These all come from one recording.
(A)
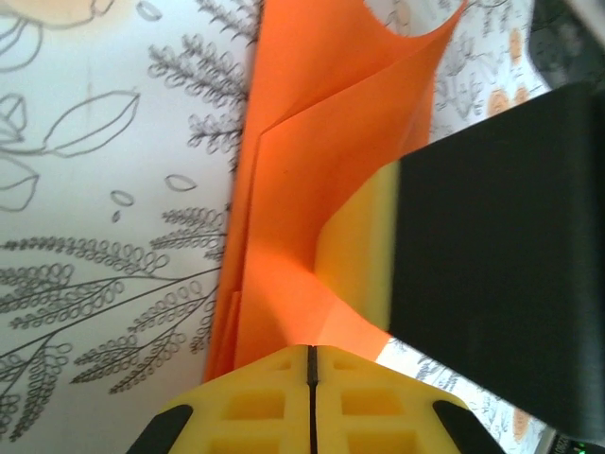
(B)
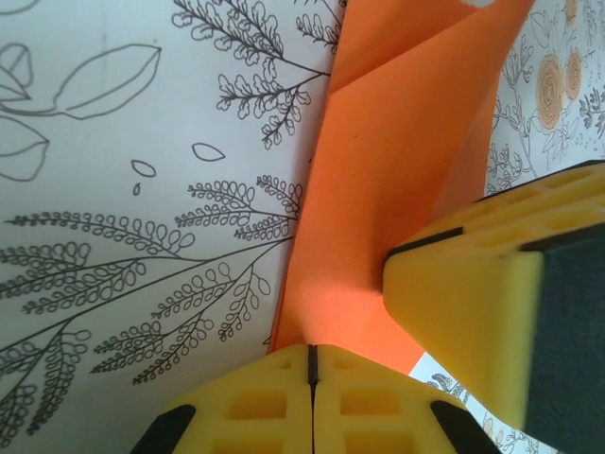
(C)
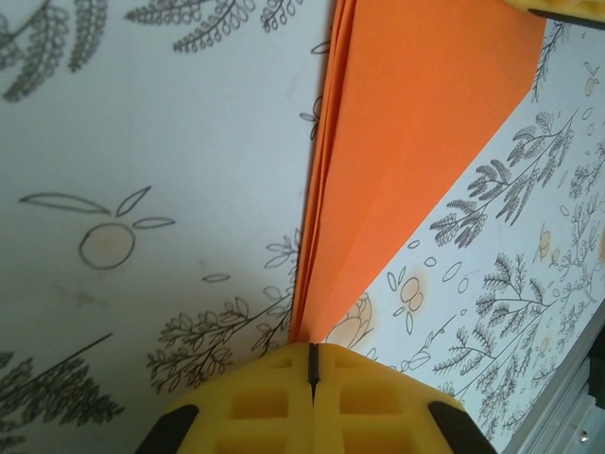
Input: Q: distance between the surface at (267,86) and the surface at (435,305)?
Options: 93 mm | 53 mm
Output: 93 mm
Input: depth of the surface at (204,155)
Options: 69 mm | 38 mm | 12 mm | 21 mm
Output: 69 mm
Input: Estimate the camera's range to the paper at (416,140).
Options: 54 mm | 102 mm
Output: 102 mm
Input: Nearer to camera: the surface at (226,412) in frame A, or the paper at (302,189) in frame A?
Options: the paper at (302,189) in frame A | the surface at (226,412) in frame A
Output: the surface at (226,412) in frame A
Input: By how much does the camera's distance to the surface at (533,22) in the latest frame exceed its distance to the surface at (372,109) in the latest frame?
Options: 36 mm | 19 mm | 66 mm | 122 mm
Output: 36 mm
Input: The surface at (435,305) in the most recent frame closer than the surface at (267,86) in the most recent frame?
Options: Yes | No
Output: No
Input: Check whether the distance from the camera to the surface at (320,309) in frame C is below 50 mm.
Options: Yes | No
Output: No
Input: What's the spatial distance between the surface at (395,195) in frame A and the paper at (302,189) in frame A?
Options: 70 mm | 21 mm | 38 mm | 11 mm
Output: 38 mm
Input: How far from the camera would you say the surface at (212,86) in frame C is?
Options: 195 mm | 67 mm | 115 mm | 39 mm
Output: 67 mm
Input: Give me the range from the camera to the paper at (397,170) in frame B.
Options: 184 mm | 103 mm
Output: 103 mm
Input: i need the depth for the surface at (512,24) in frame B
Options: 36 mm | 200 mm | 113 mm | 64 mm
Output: 113 mm
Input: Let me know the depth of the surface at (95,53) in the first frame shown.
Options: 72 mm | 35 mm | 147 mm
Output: 72 mm
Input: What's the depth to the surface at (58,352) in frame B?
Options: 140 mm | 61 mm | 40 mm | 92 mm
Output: 61 mm
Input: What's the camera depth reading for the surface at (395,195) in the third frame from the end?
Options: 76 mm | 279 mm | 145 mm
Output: 76 mm
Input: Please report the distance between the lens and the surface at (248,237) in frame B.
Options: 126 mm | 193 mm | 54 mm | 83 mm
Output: 83 mm
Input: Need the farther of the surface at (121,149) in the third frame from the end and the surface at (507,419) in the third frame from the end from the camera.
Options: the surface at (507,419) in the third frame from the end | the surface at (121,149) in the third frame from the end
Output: the surface at (507,419) in the third frame from the end
